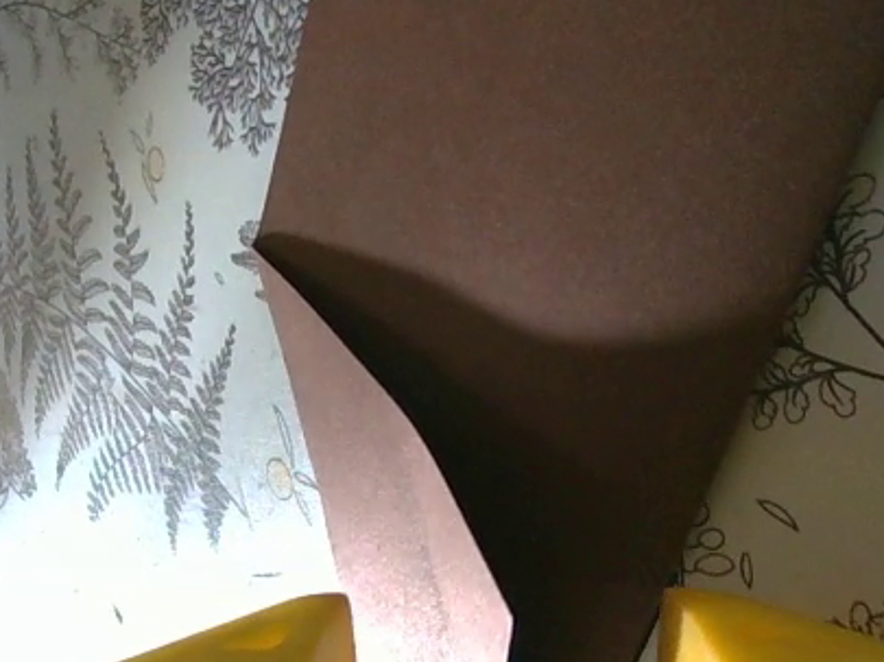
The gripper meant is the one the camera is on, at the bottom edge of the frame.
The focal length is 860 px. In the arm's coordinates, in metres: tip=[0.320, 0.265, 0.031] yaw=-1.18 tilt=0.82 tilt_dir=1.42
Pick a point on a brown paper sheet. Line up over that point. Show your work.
Brown paper sheet: at (610, 12)
Going straight down, the gripper lands at: (598, 588)
Offset right in the image ≈ 0.003 m
Offset up in the image ≈ 0.069 m
Image right, in the arm's axes = (cos(yaw), sin(yaw)) = (cos(-1.18), sin(-1.18)) = (0.381, -0.925)
Image up, in the arm's axes = (-sin(yaw), cos(yaw)) = (0.925, 0.381)
Move = offset right × image right + offset up × image up = 0.003 × (0.381, -0.925) + 0.069 × (0.925, 0.381) = (0.065, 0.024) m
Target = tip + move = (0.320, 0.265) + (0.065, 0.024) = (0.385, 0.289) m
Length of the move = √(0.065² + 0.024²) = 0.069 m
Lined up to begin with (within 0.02 m)? 0.069 ≥ 0.02, so no
